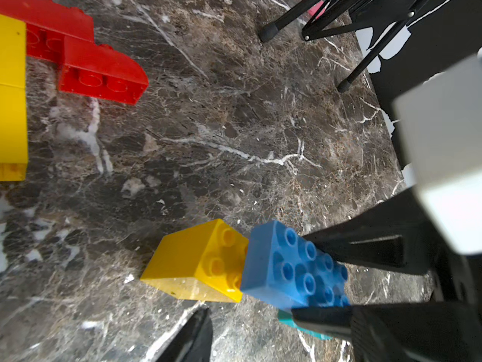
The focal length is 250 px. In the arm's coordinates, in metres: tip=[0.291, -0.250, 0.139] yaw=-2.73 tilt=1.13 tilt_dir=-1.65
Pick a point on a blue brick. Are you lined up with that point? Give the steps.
Blue brick: pixel (293, 276)
Going straight down, the gripper lands at: (151, 312)
Gap right in the picture ≈ 0.019 m
Gap up in the picture ≈ 0.014 m
Picture right, in the arm's axes = (cos(yaw), sin(yaw)) = (cos(-2.73), sin(-2.73)) = (-0.916, -0.400)
Picture up, in the arm's axes = (-sin(yaw), cos(yaw)) = (0.400, -0.916)
Move = gap right × picture right + gap up × picture up = 0.019 × (-0.916, -0.400) + 0.014 × (0.400, -0.916) = (-0.012, -0.020) m
Goal = tip + move = (0.291, -0.250) + (-0.012, -0.020) = (0.279, -0.270) m
Length of the move = √((-0.012)² + (-0.020)²) = 0.023 m
Lined up (within 0.02 m)? 0.023 ≥ 0.02, so no
